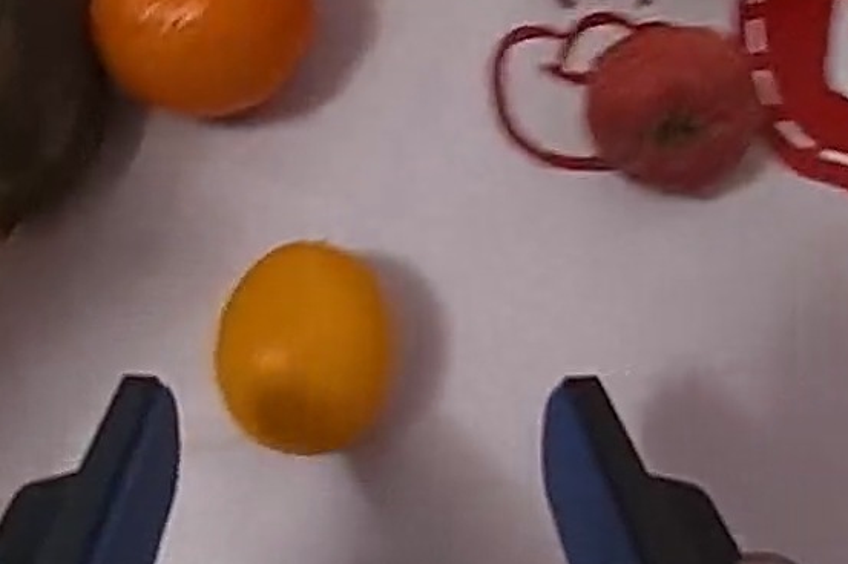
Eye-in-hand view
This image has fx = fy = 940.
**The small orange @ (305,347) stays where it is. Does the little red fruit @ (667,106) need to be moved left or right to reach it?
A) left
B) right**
A)

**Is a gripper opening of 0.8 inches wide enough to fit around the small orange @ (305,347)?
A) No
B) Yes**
A)

